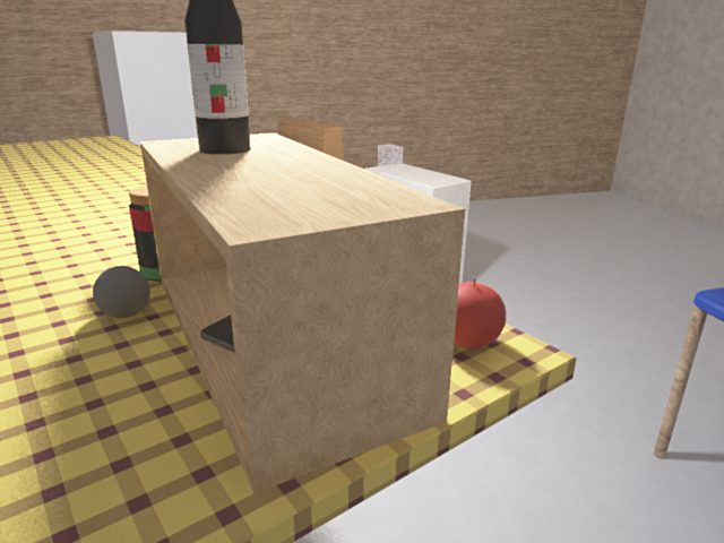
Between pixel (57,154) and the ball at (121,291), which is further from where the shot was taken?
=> pixel (57,154)
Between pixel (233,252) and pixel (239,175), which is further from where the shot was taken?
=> pixel (239,175)
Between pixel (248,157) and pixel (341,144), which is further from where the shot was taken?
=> pixel (341,144)
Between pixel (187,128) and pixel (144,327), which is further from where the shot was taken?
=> pixel (187,128)
